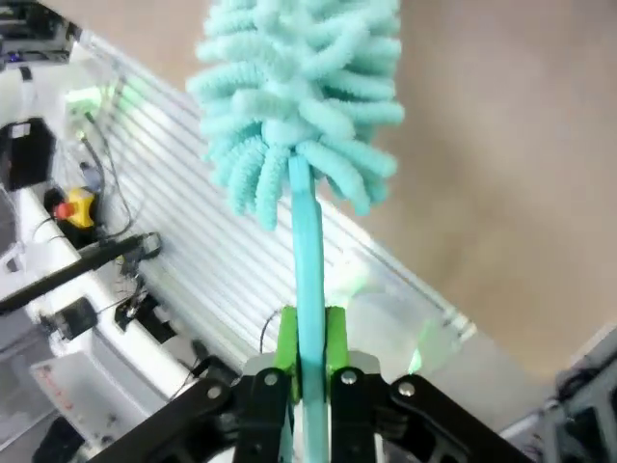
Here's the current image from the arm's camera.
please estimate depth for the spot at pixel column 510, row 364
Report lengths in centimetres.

121.4 centimetres.

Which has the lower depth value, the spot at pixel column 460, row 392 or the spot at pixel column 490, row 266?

The spot at pixel column 490, row 266.

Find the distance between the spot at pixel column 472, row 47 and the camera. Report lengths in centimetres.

25.6 centimetres.

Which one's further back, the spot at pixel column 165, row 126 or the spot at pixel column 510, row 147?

The spot at pixel column 165, row 126.

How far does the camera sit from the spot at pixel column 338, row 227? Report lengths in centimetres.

51.9 centimetres.

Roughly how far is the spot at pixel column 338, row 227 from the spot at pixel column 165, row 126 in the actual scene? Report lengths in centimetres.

37.8 centimetres.

